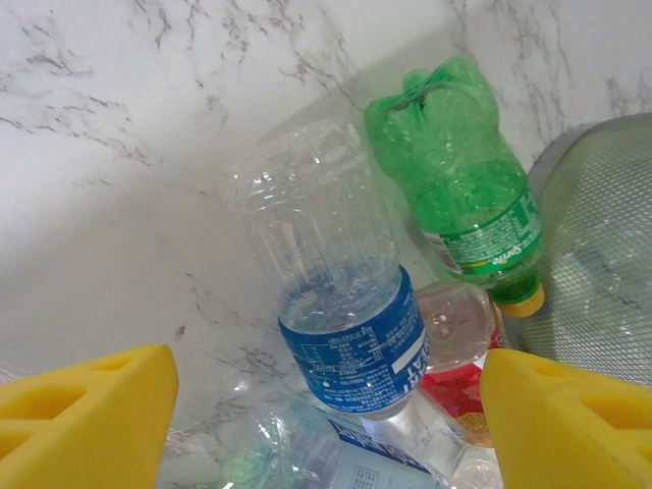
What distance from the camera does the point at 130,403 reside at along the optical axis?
7.6cm

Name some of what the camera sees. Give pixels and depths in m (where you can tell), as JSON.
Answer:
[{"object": "bin", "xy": [601, 225], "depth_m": 0.235}, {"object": "blue-labelled clear bottle", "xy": [341, 295]}]

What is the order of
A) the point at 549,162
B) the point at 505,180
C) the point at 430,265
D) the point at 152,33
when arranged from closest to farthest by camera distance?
the point at 152,33, the point at 505,180, the point at 430,265, the point at 549,162

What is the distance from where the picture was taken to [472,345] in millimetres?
199

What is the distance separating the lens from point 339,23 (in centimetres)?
19.8

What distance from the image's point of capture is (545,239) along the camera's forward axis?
0.262m

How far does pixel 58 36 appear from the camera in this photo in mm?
144

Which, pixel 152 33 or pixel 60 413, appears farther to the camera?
pixel 152 33

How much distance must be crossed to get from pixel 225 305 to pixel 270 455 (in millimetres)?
80

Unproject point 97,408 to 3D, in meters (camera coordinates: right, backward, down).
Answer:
(-0.038, -0.065, 0.027)

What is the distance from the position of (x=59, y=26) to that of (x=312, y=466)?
208 millimetres

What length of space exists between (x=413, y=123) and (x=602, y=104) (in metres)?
0.247

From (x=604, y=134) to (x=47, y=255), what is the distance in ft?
1.088

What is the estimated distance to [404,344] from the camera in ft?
0.554

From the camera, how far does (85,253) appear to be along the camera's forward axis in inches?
6.29

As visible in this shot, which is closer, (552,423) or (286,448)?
(552,423)

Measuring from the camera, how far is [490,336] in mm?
199

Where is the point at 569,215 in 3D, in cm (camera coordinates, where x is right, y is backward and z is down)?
(15.6, -25.2, -1.7)
